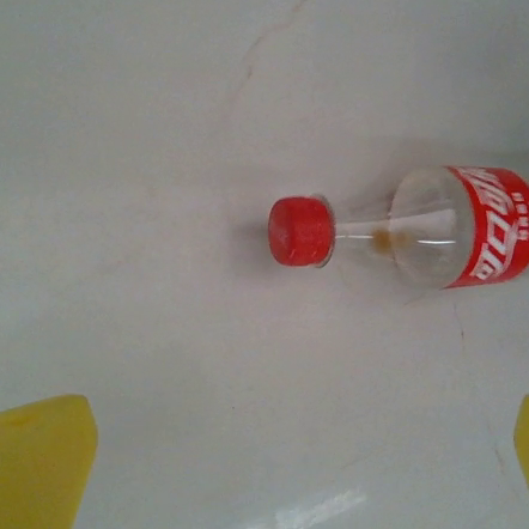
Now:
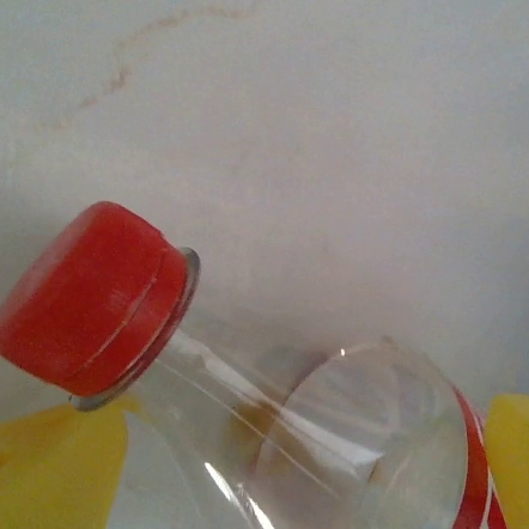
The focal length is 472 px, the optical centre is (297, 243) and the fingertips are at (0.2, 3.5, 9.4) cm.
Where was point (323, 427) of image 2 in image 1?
[415, 215]
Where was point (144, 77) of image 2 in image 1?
[259, 68]
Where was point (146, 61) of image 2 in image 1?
[257, 61]
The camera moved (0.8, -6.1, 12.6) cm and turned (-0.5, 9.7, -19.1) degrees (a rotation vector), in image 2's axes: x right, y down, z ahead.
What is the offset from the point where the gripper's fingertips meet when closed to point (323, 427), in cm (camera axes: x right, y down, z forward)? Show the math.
In image 1: (415, 215)
Lens distortion: small
Corrected for the turn = (415, 215) rotated by (0.5, -9.7, 19.1) degrees = (337, 238)
Shift in y = 238 - 427 = -189 px
Pixels from centre = 238 - 243 = -5 px
Depth = (focal length * move down - pixels from centre * move ahead) / shift = (472 * (-6.1) - (-5) * 12.6) / (-189) = (-2879.2 - (-63)) / (-189) = -2816.2 / (-189) = 14.9 cm
Right of the camera = (x - centre x) * depth / focal length = (323 - 297) * 14.9 / 472 = 0.8 cm
Down from the camera = (y - centre y) * depth / focal length = (427 - 243) * 14.9 / 472 = 5.8 cm
Offset = (right, down, depth) - fingertips = (0.8, 5.8, 14.9) - (0.2, 3.5, 9.4) = (0.6, 2.3, 5.5) cm
Between the fingers? no
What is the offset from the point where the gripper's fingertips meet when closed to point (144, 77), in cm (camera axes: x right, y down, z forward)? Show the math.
In image 1: (259, 68)
Lens distortion: small
Corrected for the turn = (259, 68) rotated by (0.5, -9.7, 19.1) degrees = (240, 44)
Shift in x = 240 - 144 = 96 px
Pixels from centre = 240 - 297 = -57 px
Depth = (focal length * move right - pixels from centre * move ahead) / shift = (472 * 0.8 - (-57) * 12.6) / 96 = (377.6 - (-718.2)) / 96 = 1095.8 / 96 = 11.4 cm
Right of the camera = (x - centre x) * depth / focal length = (144 - 297) * 11.4 / 472 = -3.7 cm
Down from the camera = (y - centre y) * depth / focal length = (77 - 243) * 11.4 / 472 = -4.0 cm
Offset = (right, down, depth) - fingertips = (-3.7, -4.0, 11.4) - (0.2, 3.5, 9.4) = (-3.9, -7.5, 2.0) cm
Between the fingers? no
